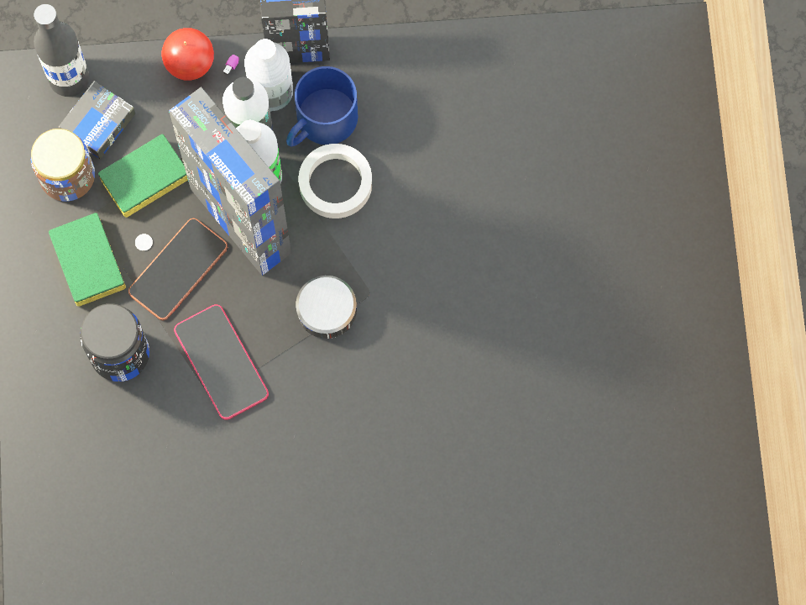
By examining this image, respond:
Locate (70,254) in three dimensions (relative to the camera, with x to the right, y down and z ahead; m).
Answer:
(-0.470, -0.068, 3.214)

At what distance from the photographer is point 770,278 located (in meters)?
2.993

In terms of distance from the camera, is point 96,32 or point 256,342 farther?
point 96,32

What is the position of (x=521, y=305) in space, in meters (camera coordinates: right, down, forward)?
(0.169, 0.004, 3.222)

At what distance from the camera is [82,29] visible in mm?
4180

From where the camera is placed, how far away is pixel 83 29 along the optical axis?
418.0cm

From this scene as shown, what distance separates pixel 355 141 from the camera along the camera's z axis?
3.291 metres

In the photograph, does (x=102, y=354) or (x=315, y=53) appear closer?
(x=102, y=354)

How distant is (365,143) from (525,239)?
10.71 inches

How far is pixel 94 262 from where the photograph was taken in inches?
126.40

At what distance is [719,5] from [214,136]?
782 mm

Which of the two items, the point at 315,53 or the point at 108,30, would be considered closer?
the point at 315,53

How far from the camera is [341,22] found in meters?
4.183

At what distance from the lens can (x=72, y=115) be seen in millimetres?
3271

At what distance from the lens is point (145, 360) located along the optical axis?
317.6 centimetres

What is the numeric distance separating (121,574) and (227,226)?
0.507 metres

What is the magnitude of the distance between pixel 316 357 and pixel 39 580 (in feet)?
1.611
